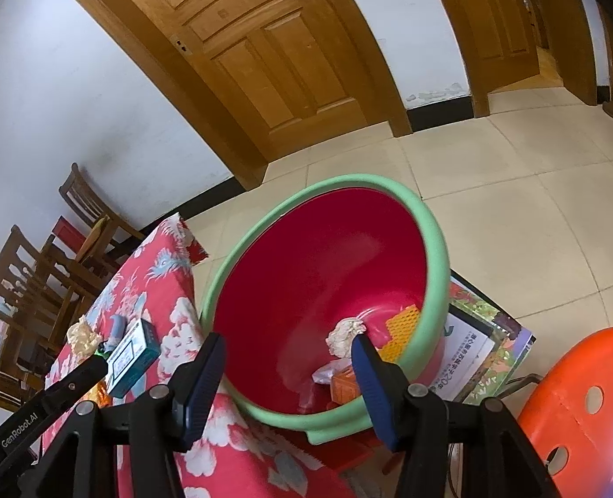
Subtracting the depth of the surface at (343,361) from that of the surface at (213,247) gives 100 cm.
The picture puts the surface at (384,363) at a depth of 9 cm.
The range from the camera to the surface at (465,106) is 100 cm.
